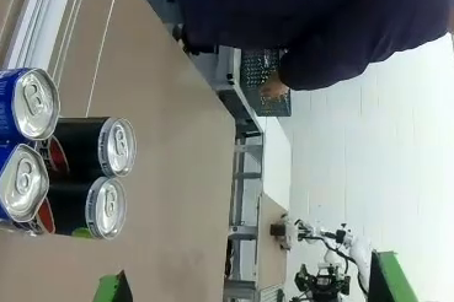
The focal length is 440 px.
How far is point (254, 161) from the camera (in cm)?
319.0
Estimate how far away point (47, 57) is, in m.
0.49
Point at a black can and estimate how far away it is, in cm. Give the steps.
Pixel: (87, 147)
Edge pixels: (85, 119), (89, 178)
Size in the image = sqrt((89 - 85)**2 + (178 - 119)**2) = 59 px
True size ~ 5.2 cm
Depth = focal length * true size / size in the image = 440 * 5.2 / 59 = 38.8 cm
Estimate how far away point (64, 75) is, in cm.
53.9
